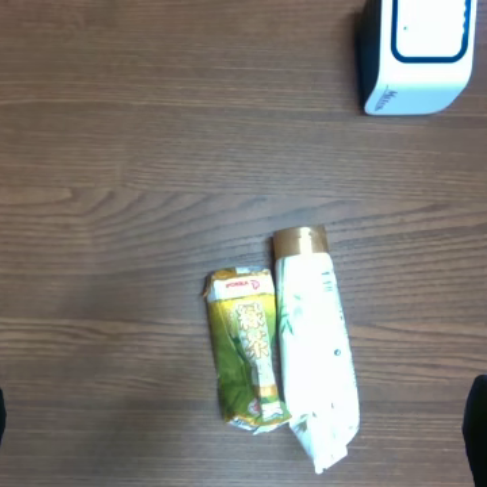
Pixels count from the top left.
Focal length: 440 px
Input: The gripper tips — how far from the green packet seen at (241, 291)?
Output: 27.8 cm
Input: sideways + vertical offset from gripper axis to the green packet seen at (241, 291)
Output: right: 1.2 cm, down: 12.7 cm
